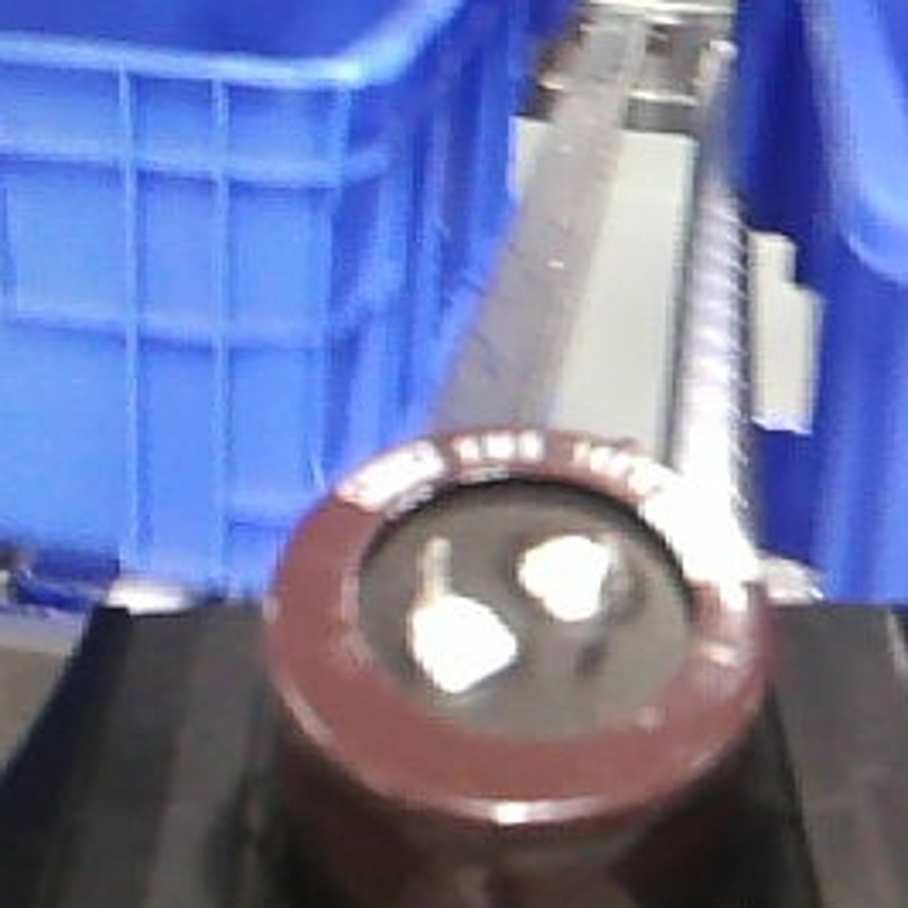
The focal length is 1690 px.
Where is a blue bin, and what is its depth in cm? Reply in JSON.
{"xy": [11, 186], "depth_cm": 47.6}
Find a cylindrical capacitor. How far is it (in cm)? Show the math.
Position in the image: (513, 622)
Edge pixels: (285, 786), (732, 786)
Apparent size = 732 − 285 = 447 px
Real size ≈ 2.4 cm
Depth = focal length × real size ÷ apparent size = 1690 × 2.4 ÷ 447 = 9.1 cm
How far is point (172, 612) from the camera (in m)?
0.106
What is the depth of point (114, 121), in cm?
46.4
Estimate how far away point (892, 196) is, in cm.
39.3
